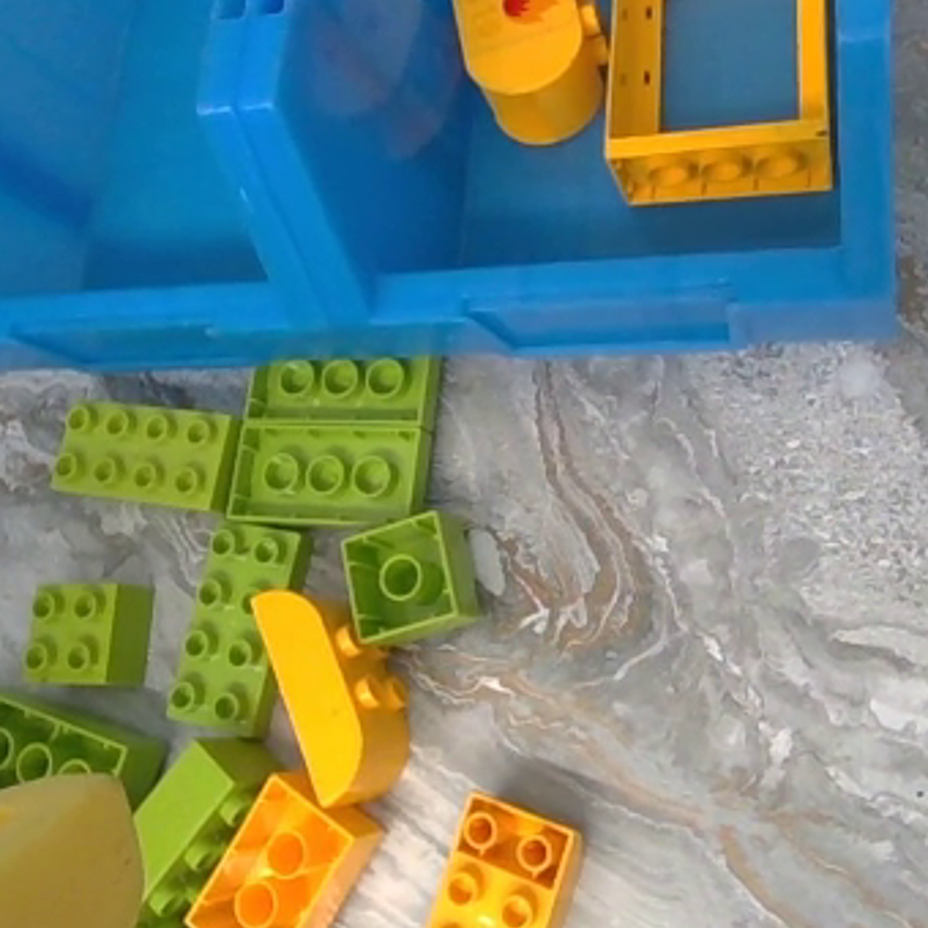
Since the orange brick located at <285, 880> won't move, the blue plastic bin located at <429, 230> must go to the left in the image to meet it.
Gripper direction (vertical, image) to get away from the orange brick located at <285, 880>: up.
